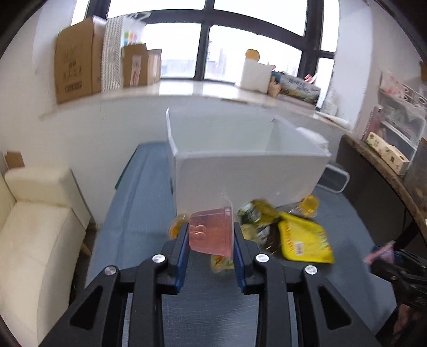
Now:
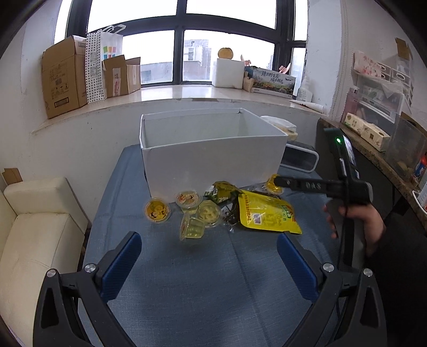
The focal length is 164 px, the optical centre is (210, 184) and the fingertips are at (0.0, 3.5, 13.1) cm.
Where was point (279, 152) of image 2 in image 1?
[318, 173]
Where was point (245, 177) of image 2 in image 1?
[280, 196]
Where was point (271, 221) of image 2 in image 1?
[311, 252]
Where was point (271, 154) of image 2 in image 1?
[310, 174]
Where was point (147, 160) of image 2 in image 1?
[180, 169]
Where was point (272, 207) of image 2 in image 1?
[311, 235]
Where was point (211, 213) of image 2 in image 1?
[249, 239]
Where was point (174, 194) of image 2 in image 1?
[206, 210]
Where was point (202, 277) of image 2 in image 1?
[238, 314]
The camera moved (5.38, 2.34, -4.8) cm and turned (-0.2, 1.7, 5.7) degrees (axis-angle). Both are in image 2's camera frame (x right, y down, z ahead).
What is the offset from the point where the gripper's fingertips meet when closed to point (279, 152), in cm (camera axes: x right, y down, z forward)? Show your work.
Match in image 1: (318, 173)
Lens distortion: too large to triangulate
Depth ≈ 32.5 cm
Right of the camera ≈ 14.8 cm
Down from the camera ≈ -6.8 cm
From the fingertips = (right, down, depth) − fingertips = (14.8, -6.8, 32.5) − (0.0, 3.5, 13.1) = (14.8, -10.3, 19.4) cm
Would closing now pinch that exact spot? no
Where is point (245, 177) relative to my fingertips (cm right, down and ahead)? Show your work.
Match in image 1: (280, 196)
Lens distortion: too large to triangulate
Depth ≈ 33.2 cm
Right of the camera = (x − centre x) × depth ÷ focal length = (245 − 210) × 33.2 ÷ 164 = 7.1 cm
Down from the camera = (y − centre y) × depth ÷ focal length = (177 − 184) × 33.2 ÷ 164 = -1.4 cm
From the fingertips = (right, down, depth) − fingertips = (7.1, -1.4, 33.2) − (0.0, 3.5, 13.1) = (7.1, -4.9, 20.1) cm
Would closing now pinch that exact spot? no
